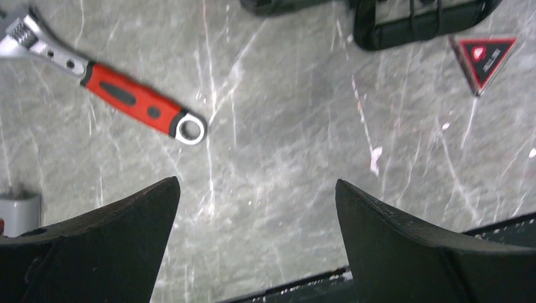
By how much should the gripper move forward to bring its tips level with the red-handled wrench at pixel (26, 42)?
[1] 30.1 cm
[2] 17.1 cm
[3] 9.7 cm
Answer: [2] 17.1 cm
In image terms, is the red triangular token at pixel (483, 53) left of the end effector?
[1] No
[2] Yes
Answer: [1] No
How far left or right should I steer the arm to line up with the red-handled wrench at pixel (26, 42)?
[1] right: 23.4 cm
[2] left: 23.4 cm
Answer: [2] left: 23.4 cm
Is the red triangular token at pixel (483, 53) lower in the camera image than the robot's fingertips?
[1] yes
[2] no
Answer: [2] no
